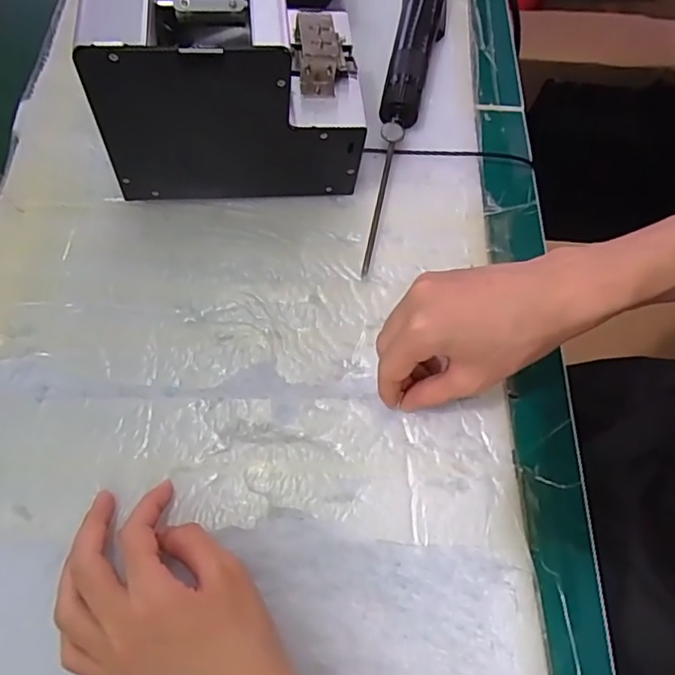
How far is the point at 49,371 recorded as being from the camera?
1.220 feet

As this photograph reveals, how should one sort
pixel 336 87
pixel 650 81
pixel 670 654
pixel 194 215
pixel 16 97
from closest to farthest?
pixel 670 654 → pixel 336 87 → pixel 194 215 → pixel 16 97 → pixel 650 81

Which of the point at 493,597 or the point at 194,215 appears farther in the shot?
the point at 194,215

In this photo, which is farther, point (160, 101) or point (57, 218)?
point (57, 218)

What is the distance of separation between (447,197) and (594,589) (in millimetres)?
292

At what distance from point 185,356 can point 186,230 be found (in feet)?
0.342

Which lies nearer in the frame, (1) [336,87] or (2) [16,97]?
(1) [336,87]

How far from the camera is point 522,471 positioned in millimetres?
375

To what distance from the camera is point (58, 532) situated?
0.332m

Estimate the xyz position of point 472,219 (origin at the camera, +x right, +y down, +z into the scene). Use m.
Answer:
(0.107, -0.094, 0.443)

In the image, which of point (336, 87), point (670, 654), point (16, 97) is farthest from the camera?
point (16, 97)

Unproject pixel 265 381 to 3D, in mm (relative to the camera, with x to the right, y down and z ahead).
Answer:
(-50, 30, 382)

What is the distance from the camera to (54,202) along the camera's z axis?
424 millimetres

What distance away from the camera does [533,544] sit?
361 mm

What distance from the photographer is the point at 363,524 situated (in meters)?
0.351

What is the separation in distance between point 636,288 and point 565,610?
0.196 metres

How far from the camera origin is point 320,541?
0.345 metres

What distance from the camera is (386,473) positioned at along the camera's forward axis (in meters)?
0.363

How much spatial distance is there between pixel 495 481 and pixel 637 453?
0.354 ft

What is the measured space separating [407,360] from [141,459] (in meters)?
0.180

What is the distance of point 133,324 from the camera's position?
0.390 metres

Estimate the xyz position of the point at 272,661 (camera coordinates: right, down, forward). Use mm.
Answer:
(-32, 156, 278)

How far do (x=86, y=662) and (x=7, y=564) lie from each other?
0.258 feet
